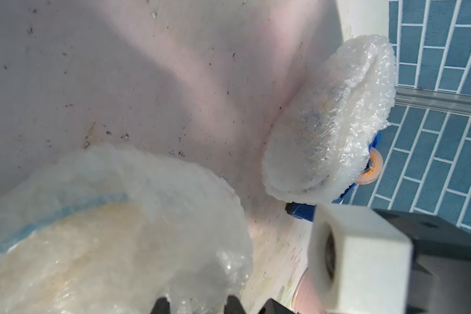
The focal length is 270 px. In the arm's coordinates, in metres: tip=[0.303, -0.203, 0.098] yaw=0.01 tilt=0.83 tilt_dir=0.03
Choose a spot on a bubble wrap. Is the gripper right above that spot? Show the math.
Bubble wrap: pixel (331, 119)
Spot straight below the gripper: (85, 197)
Offset right in the picture ≈ 0.198 m
Offset up in the picture ≈ 0.001 m
Picture right, in the arm's axes = (cos(yaw), sin(yaw)) = (cos(0.01), sin(0.01)) = (1.000, 0.010)
Picture up, in the arm's axes = (-sin(yaw), cos(yaw)) = (-0.010, 1.000)
Move = offset right · picture right + offset up · picture up = 0.198 · (1.000, 0.010) + 0.001 · (-0.010, 1.000) = (0.198, 0.003) m
Goal = tip + move = (0.303, -0.203) + (0.198, 0.003) = (0.501, -0.200) m
Length of the move = √(0.198² + 0.003²) = 0.198 m
Lined up (within 0.02 m)? 0.198 ≥ 0.02, so no
